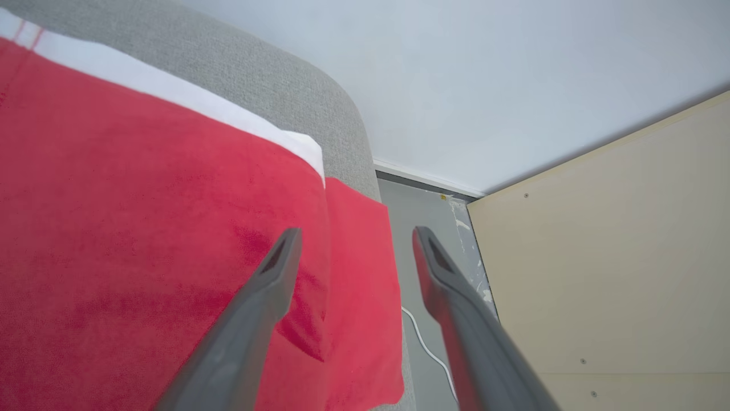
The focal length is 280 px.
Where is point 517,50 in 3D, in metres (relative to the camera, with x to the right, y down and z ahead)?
(0.259, -0.300, 0.465)

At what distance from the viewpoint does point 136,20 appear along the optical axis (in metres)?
0.18

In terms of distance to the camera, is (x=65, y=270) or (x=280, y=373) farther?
(x=280, y=373)

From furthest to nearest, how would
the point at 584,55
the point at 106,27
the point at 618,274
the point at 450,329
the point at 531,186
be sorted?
the point at 531,186
the point at 618,274
the point at 584,55
the point at 106,27
the point at 450,329

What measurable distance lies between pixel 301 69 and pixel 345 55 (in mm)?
180

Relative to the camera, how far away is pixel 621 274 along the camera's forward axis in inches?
29.32

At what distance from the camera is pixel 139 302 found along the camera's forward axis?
93mm

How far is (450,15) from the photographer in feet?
1.30

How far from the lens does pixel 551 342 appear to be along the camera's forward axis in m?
0.87

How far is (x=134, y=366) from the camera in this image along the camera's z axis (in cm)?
8.6

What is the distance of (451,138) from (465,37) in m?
0.26

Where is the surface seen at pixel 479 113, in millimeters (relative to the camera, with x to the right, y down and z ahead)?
(248, -245, 599)

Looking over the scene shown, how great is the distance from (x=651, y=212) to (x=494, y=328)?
36.93 inches

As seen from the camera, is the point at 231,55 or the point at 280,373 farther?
the point at 231,55

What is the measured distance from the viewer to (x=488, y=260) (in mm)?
1015

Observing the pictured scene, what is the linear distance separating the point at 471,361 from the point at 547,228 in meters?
0.99

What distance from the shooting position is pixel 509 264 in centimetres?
96.7

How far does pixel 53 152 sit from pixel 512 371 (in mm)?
152

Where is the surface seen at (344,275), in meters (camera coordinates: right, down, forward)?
(-0.013, 0.031, 0.177)

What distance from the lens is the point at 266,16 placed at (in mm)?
360

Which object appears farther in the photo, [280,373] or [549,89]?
[549,89]

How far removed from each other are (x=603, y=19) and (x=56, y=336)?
0.69 metres

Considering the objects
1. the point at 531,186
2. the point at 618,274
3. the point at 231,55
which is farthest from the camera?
the point at 531,186
